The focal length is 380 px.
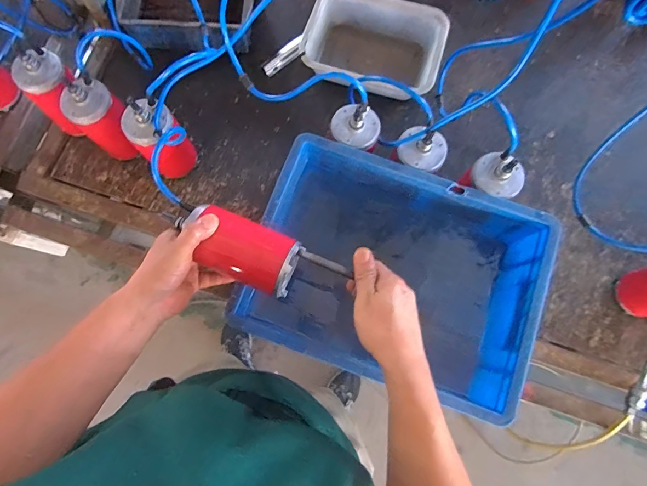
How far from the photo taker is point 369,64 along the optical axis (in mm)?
772

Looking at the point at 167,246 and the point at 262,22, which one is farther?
the point at 262,22

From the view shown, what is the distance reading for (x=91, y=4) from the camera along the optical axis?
693 mm

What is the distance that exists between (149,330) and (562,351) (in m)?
0.636

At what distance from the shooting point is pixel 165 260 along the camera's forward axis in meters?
0.436

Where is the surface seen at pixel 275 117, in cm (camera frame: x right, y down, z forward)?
(-9.1, -23.9, 72.8)

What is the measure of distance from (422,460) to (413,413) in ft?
0.136

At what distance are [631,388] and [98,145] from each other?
3.228 ft

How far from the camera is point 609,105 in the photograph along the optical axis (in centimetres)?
72.5

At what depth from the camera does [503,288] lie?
2.002 ft

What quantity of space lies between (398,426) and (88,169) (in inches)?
26.73

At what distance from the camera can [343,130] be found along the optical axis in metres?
0.574

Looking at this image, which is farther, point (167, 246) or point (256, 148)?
point (256, 148)

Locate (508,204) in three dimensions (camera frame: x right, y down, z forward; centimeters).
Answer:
(26.5, -5.5, 55.2)

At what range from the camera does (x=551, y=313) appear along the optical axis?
0.660m

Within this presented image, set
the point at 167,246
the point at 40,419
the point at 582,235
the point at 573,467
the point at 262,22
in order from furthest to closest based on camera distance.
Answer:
the point at 573,467 → the point at 262,22 → the point at 582,235 → the point at 167,246 → the point at 40,419

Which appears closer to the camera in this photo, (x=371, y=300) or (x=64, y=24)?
(x=371, y=300)

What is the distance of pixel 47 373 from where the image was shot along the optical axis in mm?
374

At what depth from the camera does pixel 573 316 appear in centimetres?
65.5

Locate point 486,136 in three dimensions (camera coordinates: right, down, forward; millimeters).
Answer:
(300, -196, 706)

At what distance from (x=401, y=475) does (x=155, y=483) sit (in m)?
0.233

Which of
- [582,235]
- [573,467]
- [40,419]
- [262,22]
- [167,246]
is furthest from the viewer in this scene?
[573,467]

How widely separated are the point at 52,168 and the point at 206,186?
0.285 m
